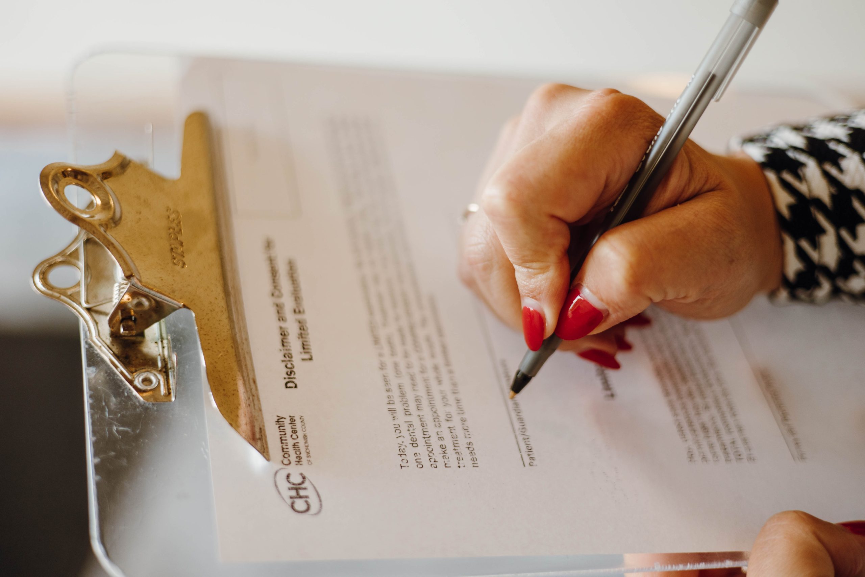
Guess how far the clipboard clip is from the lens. about 31.0 cm
